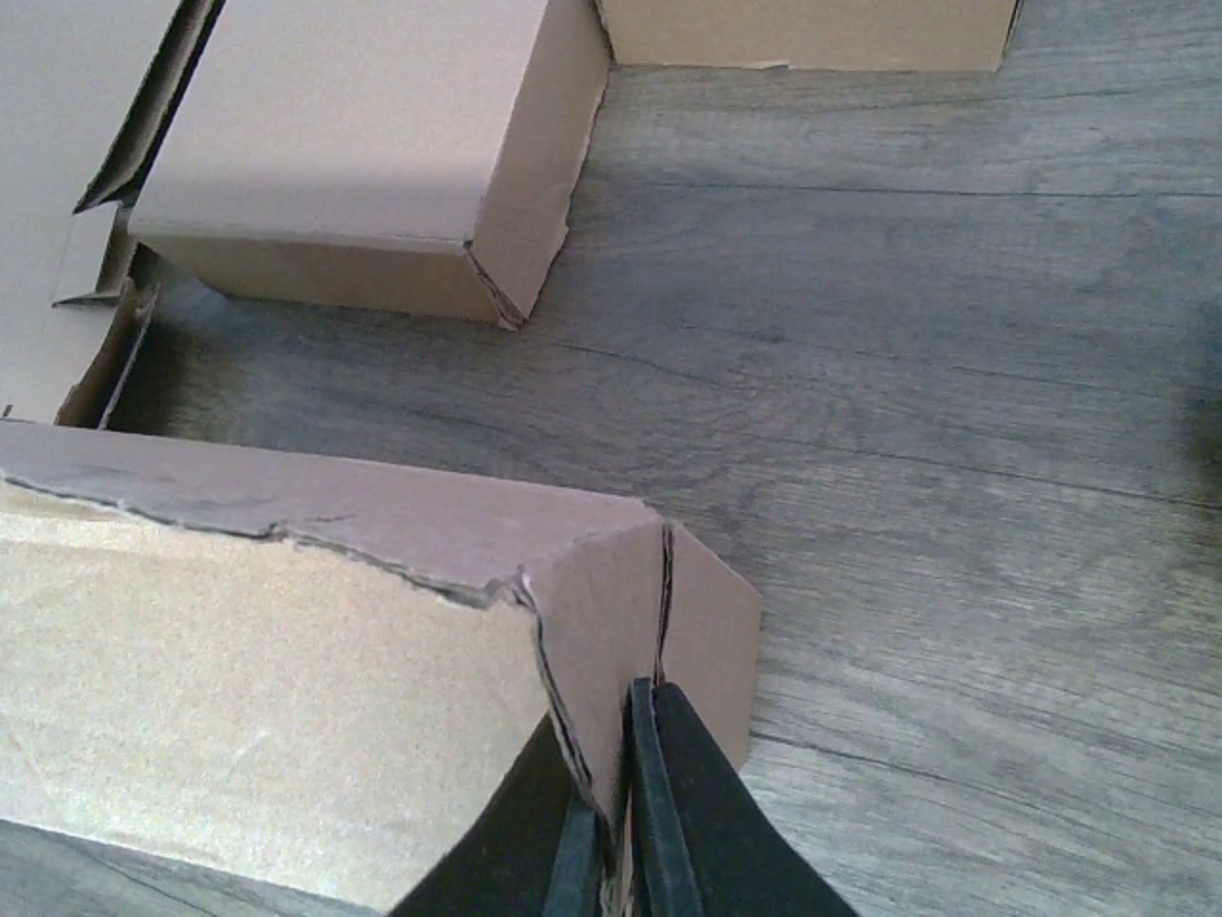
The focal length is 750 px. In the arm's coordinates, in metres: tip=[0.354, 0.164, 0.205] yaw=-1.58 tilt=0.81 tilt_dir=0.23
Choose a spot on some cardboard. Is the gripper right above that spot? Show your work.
Cardboard: at (694, 33)
Where the gripper would land: (746, 724)
Gap right in the image ≈ -0.005 m
Gap up in the image ≈ 0.307 m
Image right, in the arm's axes = (cos(yaw), sin(yaw)) = (cos(-1.58), sin(-1.58)) = (-0.009, -1.000)
Image up, in the arm's axes = (-sin(yaw), cos(yaw)) = (1.000, -0.009)
Move = gap right × image right + gap up × image up = -0.005 × (-0.009, -1.000) + 0.307 × (1.000, -0.009) = (0.307, 0.002) m
New position = tip + move = (0.354, 0.164) + (0.307, 0.002) = (0.661, 0.166) m
Distance to move = √(0.307² + 0.002²) = 0.307 m
Lined up (within 0.02 m)? 0.307 ≥ 0.02, so no
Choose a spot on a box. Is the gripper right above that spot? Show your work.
Box: at (375, 153)
Where the gripper would land: (746, 724)
Gap right in the image ≈ -0.138 m
Gap up in the image ≈ 0.230 m
Image right, in the arm's axes = (cos(yaw), sin(yaw)) = (cos(-1.58), sin(-1.58)) = (-0.009, -1.000)
Image up, in the arm's axes = (-sin(yaw), cos(yaw)) = (1.000, -0.009)
Move = gap right × image right + gap up × image up = -0.138 × (-0.009, -1.000) + 0.230 × (1.000, -0.009) = (0.231, 0.136) m
New position = tip + move = (0.354, 0.164) + (0.231, 0.136) = (0.585, 0.300) m
Distance to move = √(0.231² + 0.136²) = 0.268 m
Lined up (within 0.02 m)? 0.268 ≥ 0.02, so no
